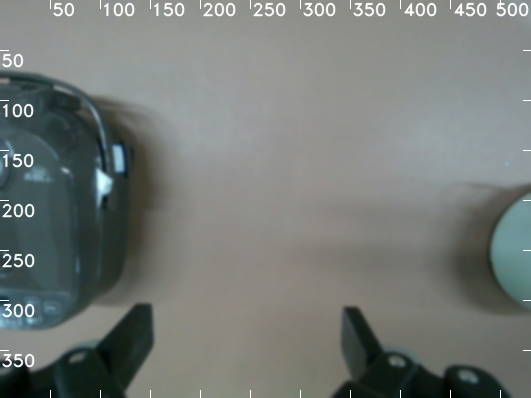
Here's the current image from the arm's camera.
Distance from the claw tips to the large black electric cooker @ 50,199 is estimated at 41 cm.
